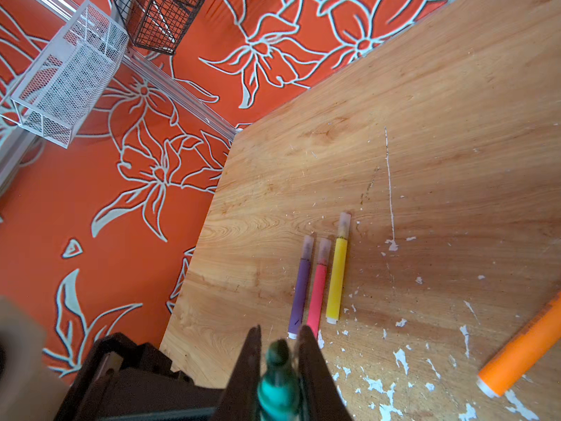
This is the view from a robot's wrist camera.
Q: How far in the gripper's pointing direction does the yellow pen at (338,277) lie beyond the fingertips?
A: 16.6 centimeters
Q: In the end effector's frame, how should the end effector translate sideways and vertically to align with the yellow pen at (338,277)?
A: Right by 7.6 centimeters, down by 12.5 centimeters
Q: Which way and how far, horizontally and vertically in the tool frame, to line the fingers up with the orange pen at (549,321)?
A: Right by 19.0 centimeters, down by 5.6 centimeters
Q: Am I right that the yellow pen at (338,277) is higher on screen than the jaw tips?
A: Yes
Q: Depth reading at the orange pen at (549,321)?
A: 16.5 centimeters
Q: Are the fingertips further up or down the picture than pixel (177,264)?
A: Down
